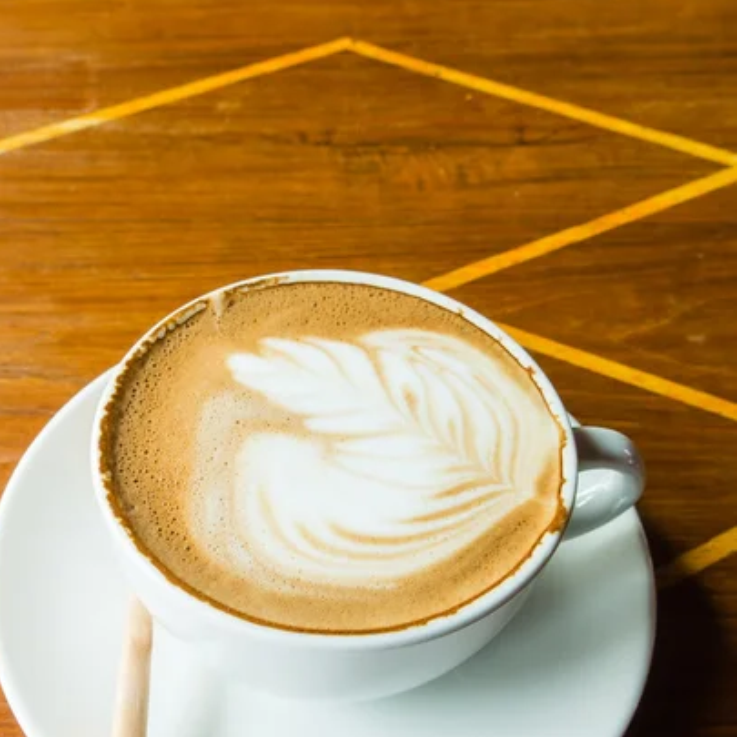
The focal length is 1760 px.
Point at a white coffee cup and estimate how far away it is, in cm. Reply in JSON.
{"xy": [381, 652], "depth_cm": 36.3}
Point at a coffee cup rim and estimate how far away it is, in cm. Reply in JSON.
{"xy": [339, 637], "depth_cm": 36.1}
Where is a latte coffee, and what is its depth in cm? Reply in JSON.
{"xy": [330, 457], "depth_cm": 39.0}
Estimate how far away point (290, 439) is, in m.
0.393
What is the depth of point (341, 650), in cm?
36.1
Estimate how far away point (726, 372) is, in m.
0.490
